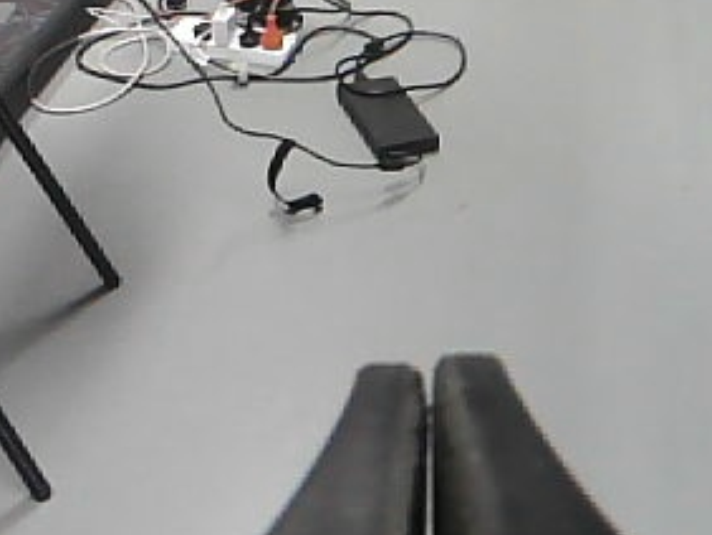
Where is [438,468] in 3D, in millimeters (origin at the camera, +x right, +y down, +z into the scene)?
(7, 16, 101)

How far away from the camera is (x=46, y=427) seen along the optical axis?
142.8 cm

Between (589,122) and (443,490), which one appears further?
(589,122)

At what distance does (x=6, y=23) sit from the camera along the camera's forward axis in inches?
75.03

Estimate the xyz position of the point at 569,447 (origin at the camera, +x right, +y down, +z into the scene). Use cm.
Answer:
(23.5, 19.7, 139.5)

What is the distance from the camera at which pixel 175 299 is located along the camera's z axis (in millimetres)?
1603

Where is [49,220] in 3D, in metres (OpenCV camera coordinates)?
(-0.418, -0.066, 1.739)

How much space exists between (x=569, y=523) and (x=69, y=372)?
145.3cm

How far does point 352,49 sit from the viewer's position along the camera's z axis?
214.2 cm

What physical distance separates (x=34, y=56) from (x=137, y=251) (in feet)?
1.716

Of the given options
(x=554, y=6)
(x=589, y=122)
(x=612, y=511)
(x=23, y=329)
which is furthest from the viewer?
(x=554, y=6)

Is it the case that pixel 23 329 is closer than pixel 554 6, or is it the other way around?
pixel 23 329

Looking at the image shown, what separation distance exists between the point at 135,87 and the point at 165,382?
2.328 ft

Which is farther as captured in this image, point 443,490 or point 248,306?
point 248,306

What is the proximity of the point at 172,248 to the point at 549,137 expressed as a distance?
2.007ft

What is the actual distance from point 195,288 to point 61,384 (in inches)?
8.55

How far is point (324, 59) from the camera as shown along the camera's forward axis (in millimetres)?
2114

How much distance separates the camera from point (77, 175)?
1.835 metres

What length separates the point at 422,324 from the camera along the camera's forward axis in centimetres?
156.0

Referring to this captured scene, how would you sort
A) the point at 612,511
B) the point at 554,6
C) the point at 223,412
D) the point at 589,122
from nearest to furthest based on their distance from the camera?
the point at 612,511
the point at 223,412
the point at 589,122
the point at 554,6

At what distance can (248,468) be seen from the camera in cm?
137.5

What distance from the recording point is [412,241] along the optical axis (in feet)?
5.573

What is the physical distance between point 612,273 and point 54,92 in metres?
0.956
